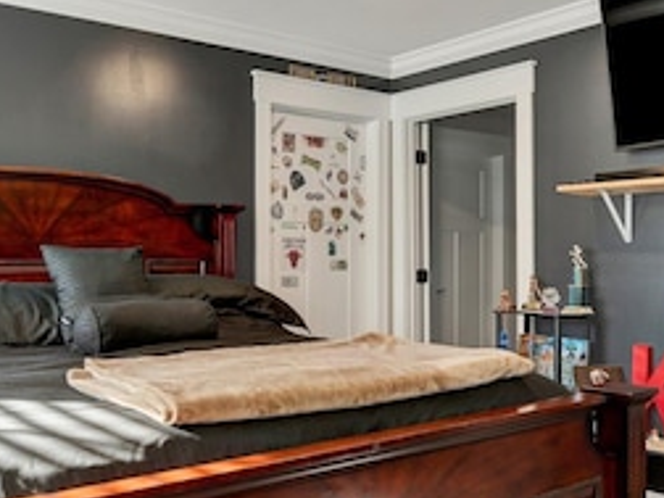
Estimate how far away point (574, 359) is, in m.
3.896
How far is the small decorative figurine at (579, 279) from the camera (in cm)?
383.8
